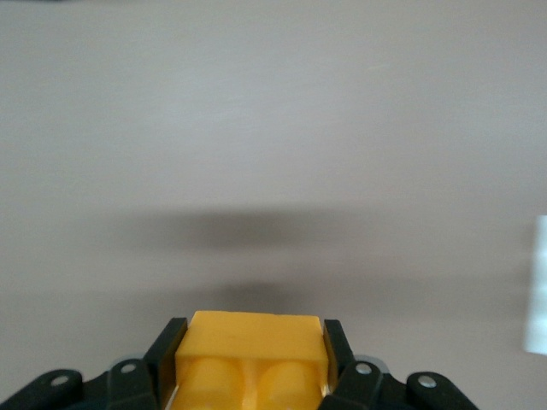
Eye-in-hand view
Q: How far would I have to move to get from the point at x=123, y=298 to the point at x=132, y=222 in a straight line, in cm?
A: 6.2 centimeters
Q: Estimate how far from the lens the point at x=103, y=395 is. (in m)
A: 0.104 meters
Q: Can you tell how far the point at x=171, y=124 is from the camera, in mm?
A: 248 millimeters
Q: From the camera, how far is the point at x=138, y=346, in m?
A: 0.268 meters
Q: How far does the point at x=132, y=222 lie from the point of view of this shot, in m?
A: 0.255 meters
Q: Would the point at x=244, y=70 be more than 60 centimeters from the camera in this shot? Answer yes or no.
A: no
